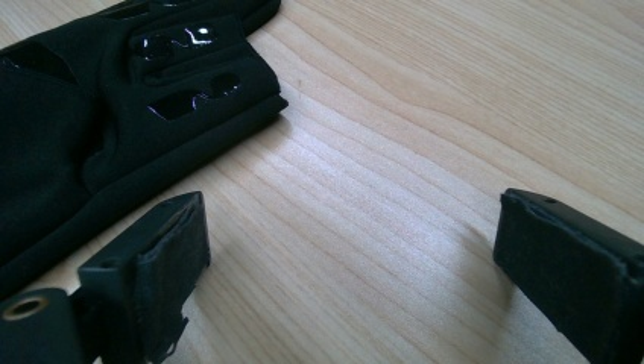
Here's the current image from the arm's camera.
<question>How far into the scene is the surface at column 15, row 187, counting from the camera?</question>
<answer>Somewhere near 3.8 in.</answer>
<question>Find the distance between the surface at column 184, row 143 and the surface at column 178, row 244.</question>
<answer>1.9 in or so.</answer>
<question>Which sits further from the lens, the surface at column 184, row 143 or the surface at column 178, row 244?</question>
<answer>The surface at column 184, row 143 is the farther one.</answer>
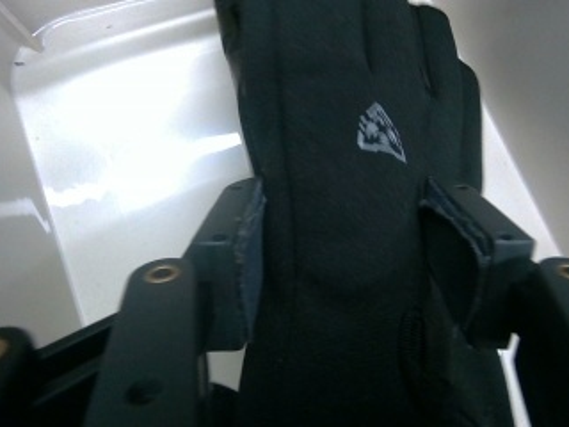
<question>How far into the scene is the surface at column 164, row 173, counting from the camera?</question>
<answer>Somewhere near 6.1 in.</answer>
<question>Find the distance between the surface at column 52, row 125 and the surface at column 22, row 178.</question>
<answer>0.9 in or so.</answer>
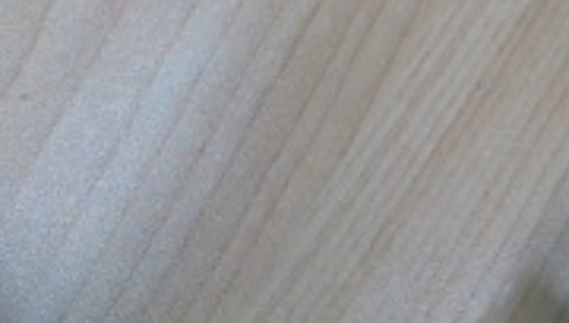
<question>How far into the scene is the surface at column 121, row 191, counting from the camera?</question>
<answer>Somewhere near 4.0 in.</answer>
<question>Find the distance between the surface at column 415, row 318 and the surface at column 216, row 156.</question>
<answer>1.5 in or so.</answer>
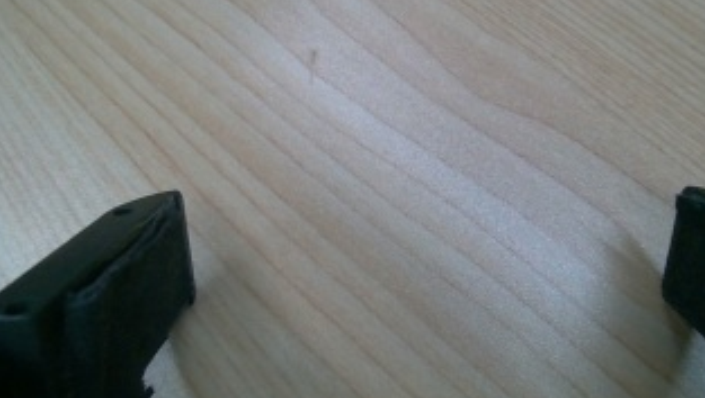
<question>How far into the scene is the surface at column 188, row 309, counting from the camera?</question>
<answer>Somewhere near 3.9 in.</answer>
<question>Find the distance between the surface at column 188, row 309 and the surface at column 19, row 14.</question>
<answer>3.7 in or so.</answer>
